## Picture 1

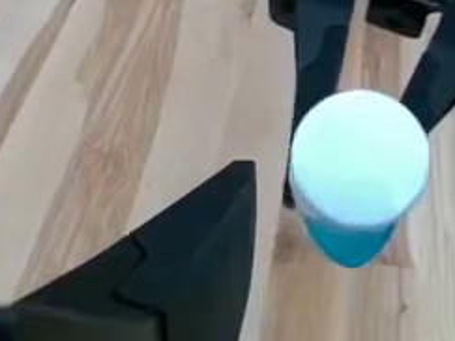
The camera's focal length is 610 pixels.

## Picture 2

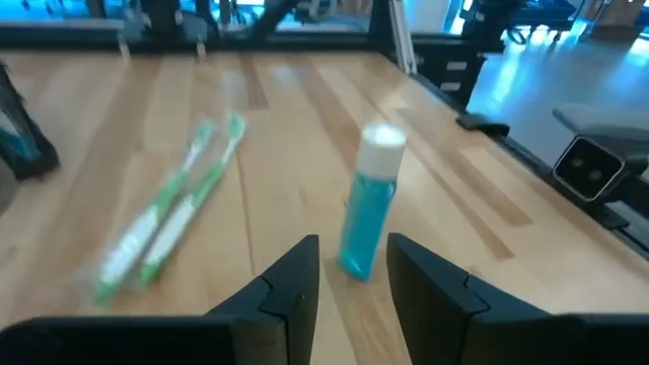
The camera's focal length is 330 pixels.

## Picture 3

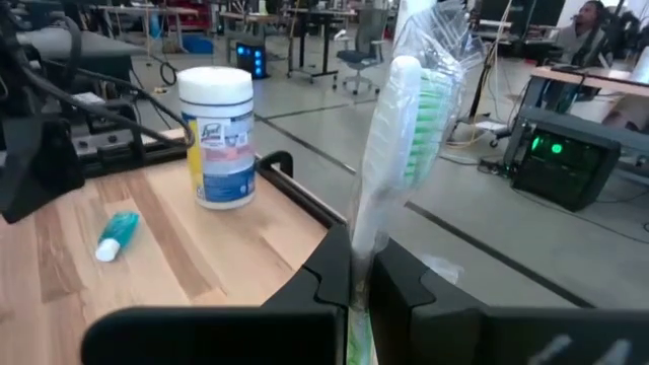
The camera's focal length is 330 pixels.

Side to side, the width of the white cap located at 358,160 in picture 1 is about 22 mm.
